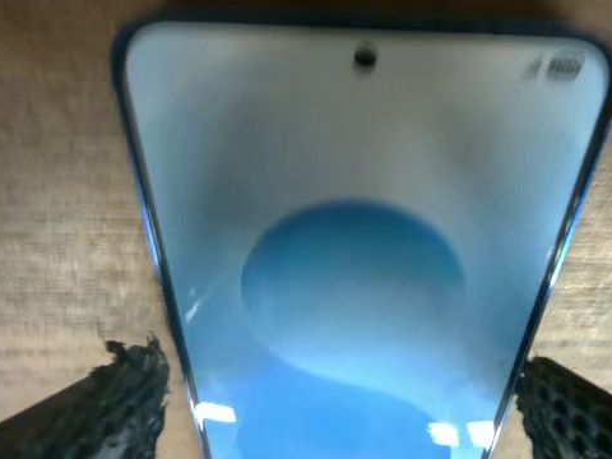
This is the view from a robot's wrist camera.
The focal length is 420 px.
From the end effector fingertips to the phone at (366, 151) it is 5.3 centimetres.
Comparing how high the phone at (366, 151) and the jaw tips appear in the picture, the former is higher.
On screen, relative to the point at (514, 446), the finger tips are higher.
